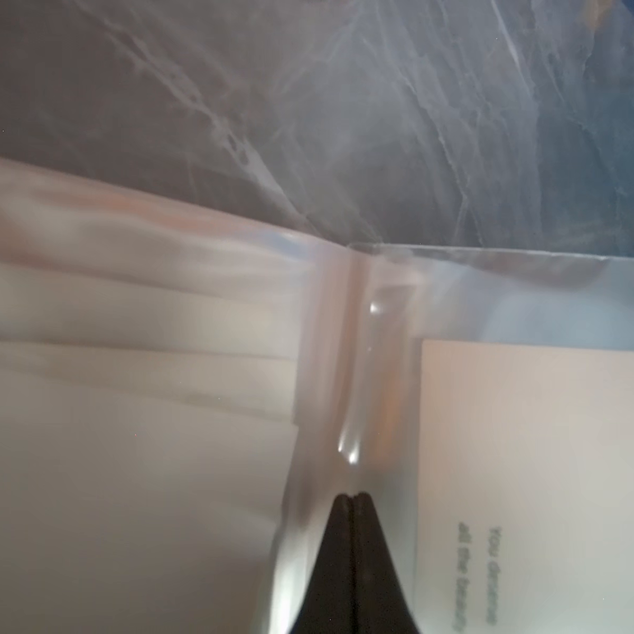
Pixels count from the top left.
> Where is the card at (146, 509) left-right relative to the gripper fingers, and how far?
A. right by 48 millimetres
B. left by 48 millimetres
B
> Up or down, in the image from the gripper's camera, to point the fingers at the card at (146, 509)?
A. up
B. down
A
